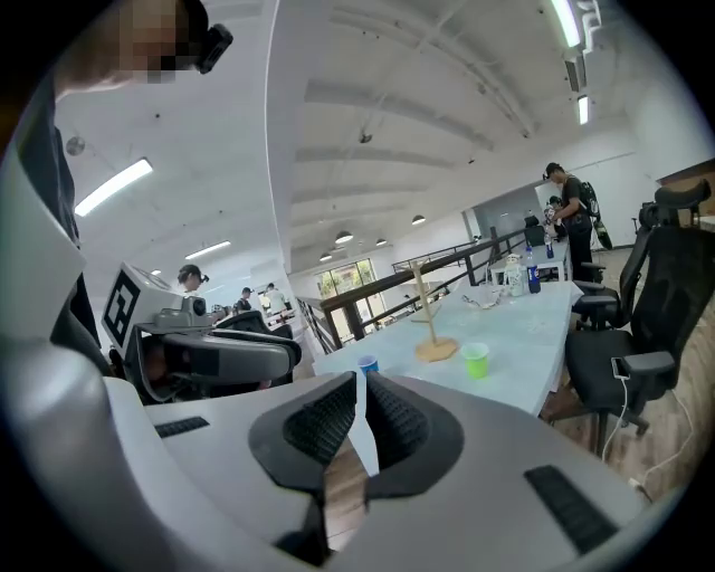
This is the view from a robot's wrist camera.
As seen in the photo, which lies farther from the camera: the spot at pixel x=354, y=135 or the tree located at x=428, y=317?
the spot at pixel x=354, y=135
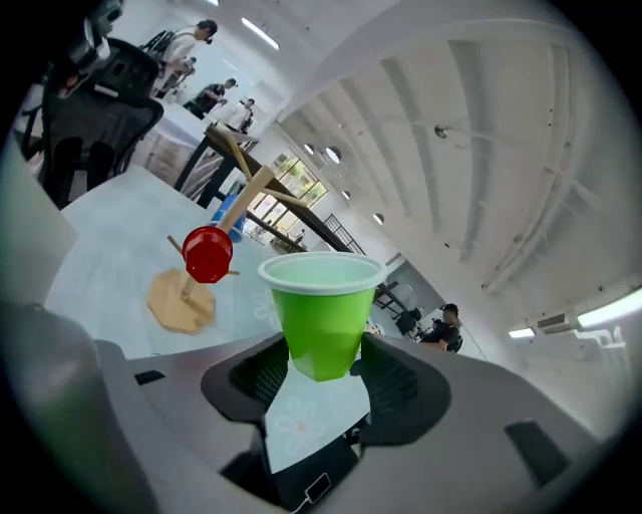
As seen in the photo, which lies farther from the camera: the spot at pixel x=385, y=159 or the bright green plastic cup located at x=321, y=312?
the spot at pixel x=385, y=159
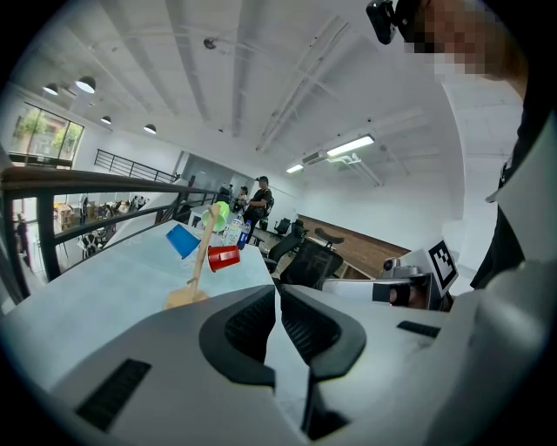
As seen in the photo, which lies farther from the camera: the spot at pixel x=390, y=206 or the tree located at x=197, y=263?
the spot at pixel x=390, y=206
